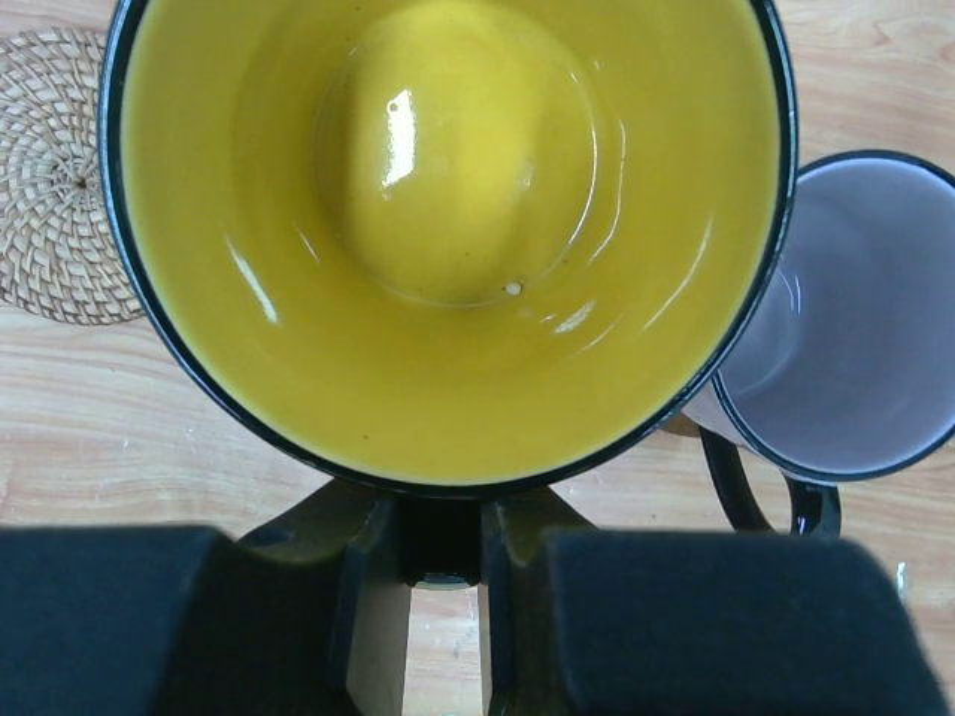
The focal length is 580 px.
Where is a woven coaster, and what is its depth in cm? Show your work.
Pixel: (60, 179)
Edge pixels: (34, 32), (74, 322)
Apparent size = sqrt((74 - 34)^2 + (322 - 32)^2) = 293 px
Real size: about 10.5 cm
Distance from the camera = focal length * real size / apparent size = 580 * 10.5 / 293 = 20.8 cm
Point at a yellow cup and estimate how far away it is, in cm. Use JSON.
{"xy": [449, 224], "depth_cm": 14.0}
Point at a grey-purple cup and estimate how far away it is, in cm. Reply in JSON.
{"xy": [836, 319], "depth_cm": 21.4}
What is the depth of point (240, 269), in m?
0.102
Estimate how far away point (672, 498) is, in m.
0.256
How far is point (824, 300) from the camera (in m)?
0.221
